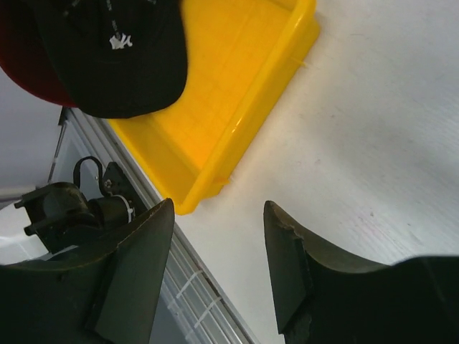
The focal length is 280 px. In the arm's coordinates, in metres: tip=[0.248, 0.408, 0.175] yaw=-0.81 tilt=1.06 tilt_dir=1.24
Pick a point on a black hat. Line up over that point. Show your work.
Black hat: at (117, 51)
Going straight down, the gripper lands at: (325, 194)
Error right in the picture ~ -0.241 m
Error up in the picture ~ 0.174 m
Picture right, in the arm's axes = (cos(yaw), sin(yaw)) = (cos(-0.81), sin(-0.81)) = (0.689, -0.724)
Picture up, in the arm's axes = (-sin(yaw), cos(yaw)) = (0.724, 0.689)
Move = error right * picture right + error up * picture up = -0.241 * (0.689, -0.724) + 0.174 * (0.724, 0.689) = (-0.040, 0.294) m
Target = tip + move = (0.248, 0.408) + (-0.040, 0.294) = (0.208, 0.702) m
Distance to move = sqrt((-0.040)**2 + 0.294**2) = 0.297 m
Already lined up (within 0.02 m)? 0.297 >= 0.02, so no
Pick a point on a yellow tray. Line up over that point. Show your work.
Yellow tray: at (249, 46)
Going straight down, the gripper lands at: (325, 194)
Error right in the picture ~ -0.083 m
Error up in the picture ~ 0.162 m
Picture right, in the arm's axes = (cos(yaw), sin(yaw)) = (cos(-0.81), sin(-0.81)) = (0.689, -0.724)
Picture up, in the arm's axes = (-sin(yaw), cos(yaw)) = (0.724, 0.689)
Move = error right * picture right + error up * picture up = -0.083 * (0.689, -0.724) + 0.162 * (0.724, 0.689) = (0.060, 0.172) m
Target = tip + move = (0.248, 0.408) + (0.060, 0.172) = (0.308, 0.580) m
Distance to move = sqrt(0.060**2 + 0.172**2) = 0.182 m
Already lined up (within 0.02 m)? 0.182 >= 0.02, so no
